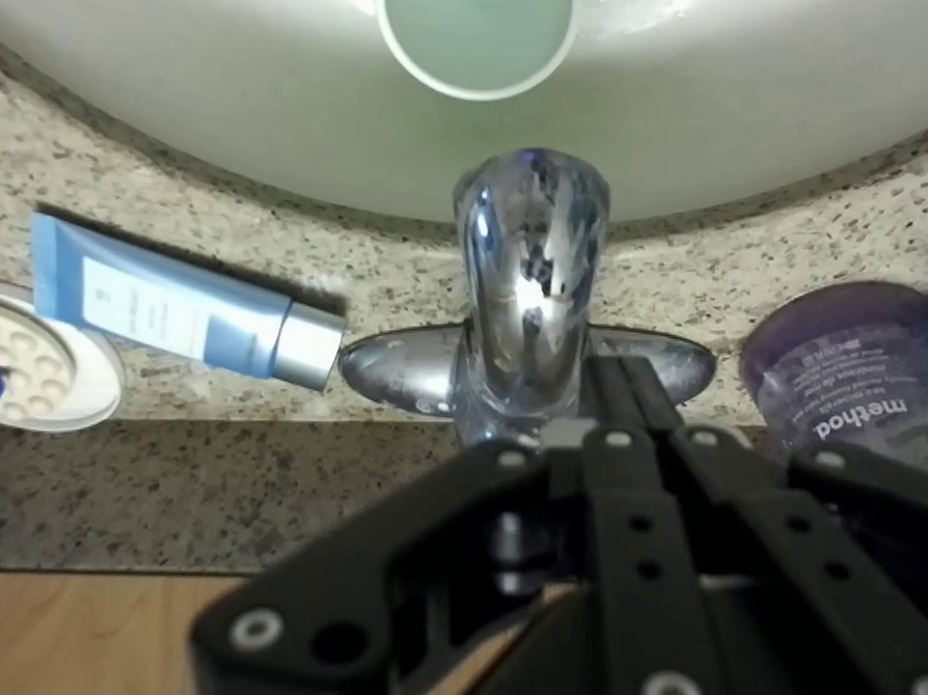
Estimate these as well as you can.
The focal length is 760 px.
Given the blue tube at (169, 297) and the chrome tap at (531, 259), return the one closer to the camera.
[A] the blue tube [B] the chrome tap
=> B
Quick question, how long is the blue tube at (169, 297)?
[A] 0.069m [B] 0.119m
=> B
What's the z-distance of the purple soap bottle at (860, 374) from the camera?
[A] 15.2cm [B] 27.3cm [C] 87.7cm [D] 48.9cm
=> B
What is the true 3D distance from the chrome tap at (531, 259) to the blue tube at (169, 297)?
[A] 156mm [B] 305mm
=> A
